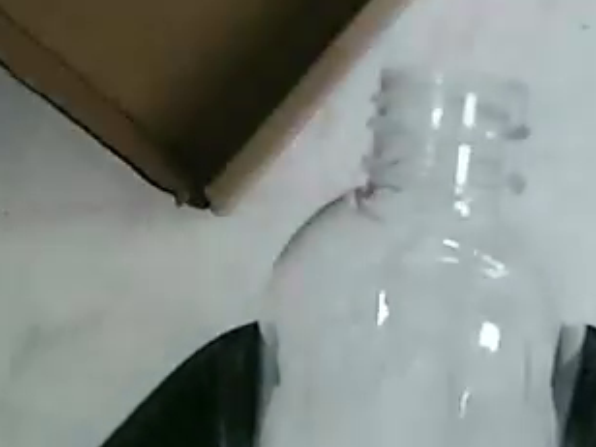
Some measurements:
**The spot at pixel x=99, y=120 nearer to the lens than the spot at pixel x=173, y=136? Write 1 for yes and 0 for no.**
1

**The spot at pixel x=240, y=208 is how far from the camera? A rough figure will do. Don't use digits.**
twenty-three centimetres

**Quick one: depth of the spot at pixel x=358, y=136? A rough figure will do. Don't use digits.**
twenty-three centimetres

